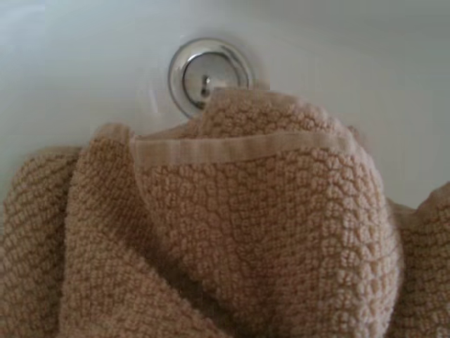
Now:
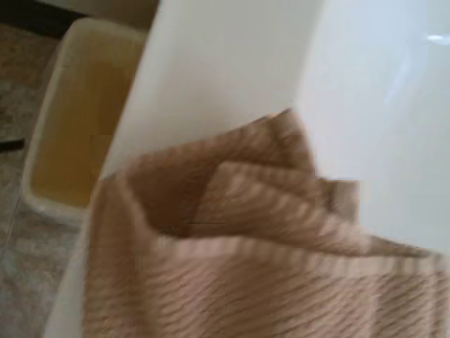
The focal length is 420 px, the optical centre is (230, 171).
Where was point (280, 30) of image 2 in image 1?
out of view
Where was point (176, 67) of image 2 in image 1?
out of view
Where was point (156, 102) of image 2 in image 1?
out of view
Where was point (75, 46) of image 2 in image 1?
out of view
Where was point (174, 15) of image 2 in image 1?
out of view
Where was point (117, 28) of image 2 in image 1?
out of view
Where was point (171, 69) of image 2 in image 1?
out of view
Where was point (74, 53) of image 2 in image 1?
out of view
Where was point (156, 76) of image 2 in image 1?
out of view
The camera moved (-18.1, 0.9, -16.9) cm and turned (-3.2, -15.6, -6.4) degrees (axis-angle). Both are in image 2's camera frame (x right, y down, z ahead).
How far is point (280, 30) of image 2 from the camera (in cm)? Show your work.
Same point in image 1: out of view, so can't triangulate
Depth ≈ 28.4 cm
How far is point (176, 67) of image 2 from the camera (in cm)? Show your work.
Same point in image 1: out of view, so can't triangulate
Depth ≈ 26.7 cm
